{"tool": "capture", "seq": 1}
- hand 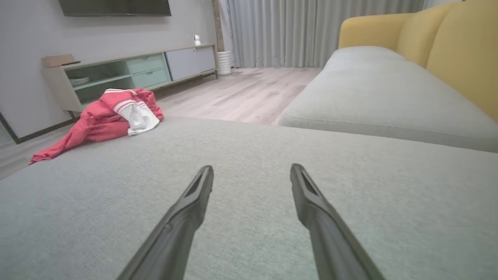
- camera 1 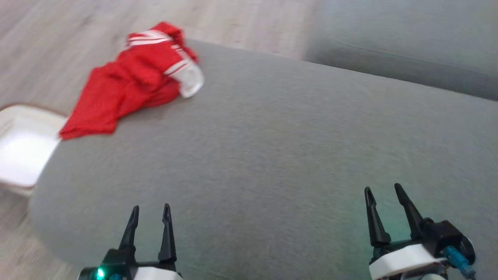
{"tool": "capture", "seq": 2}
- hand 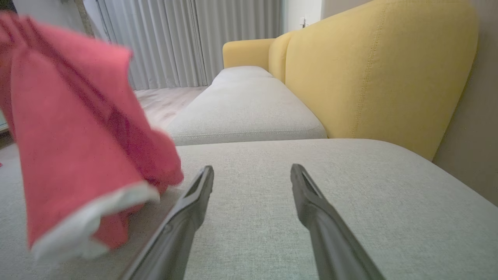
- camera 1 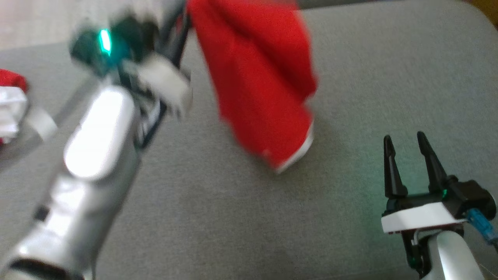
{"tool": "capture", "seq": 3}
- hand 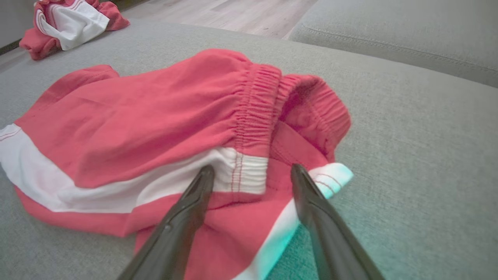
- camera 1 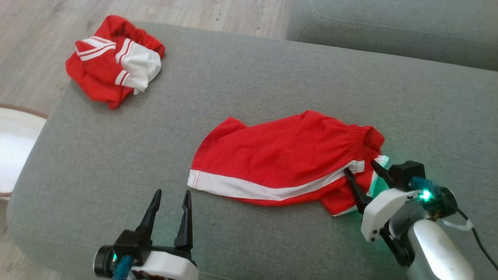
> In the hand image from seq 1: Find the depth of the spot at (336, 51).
The spot at (336, 51) is at a depth of 7 ft.
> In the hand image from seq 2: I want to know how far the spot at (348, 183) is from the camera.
The spot at (348, 183) appears at a camera distance of 1 ft.
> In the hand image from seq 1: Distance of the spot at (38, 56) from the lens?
The picture puts the spot at (38, 56) at a depth of 5 ft.
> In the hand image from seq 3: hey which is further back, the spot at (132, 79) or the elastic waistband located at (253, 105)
In terms of distance to the camera, between the spot at (132, 79) and the elastic waistband located at (253, 105) the larger belongs to the spot at (132, 79).
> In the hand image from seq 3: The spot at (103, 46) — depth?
The z-distance from the camera to the spot at (103, 46) is 1 ft.
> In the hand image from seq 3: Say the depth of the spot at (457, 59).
The range from the camera to the spot at (457, 59) is 1 ft.
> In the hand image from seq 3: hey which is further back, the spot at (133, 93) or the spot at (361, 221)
Comparing how far the spot at (133, 93) and the spot at (361, 221) are from the camera, the farther is the spot at (133, 93).
